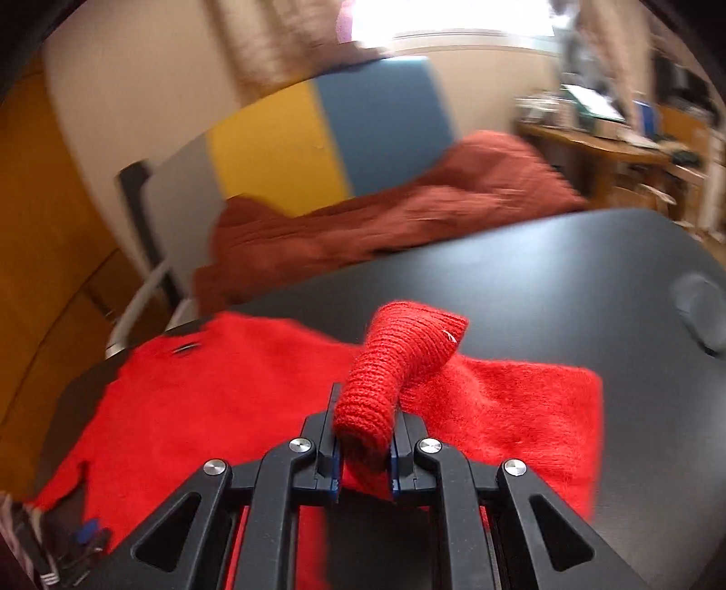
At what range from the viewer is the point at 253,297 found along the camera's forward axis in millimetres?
562

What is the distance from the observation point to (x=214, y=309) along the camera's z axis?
0.683m

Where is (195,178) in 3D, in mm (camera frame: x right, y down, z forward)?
(-562, -472, 739)

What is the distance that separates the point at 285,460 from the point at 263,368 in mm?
229

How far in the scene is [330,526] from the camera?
16.3 cm

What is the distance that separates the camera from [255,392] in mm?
262

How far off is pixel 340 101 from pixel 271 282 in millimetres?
586

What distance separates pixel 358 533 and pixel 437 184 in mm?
695

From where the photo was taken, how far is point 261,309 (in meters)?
0.389

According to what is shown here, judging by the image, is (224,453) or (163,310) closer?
(224,453)

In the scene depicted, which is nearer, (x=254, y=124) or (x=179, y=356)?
(x=179, y=356)

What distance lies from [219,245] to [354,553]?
685 millimetres

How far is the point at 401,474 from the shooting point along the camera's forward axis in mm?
70

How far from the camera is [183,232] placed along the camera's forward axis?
2.728 feet

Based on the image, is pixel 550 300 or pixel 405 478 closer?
pixel 405 478

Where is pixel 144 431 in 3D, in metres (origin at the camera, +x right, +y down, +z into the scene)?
(-0.282, 0.148, 0.258)

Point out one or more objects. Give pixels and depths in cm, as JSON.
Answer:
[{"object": "ribbed sleeve cuff", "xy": [390, 372], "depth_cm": 10.0}]

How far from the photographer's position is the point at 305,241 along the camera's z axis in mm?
568
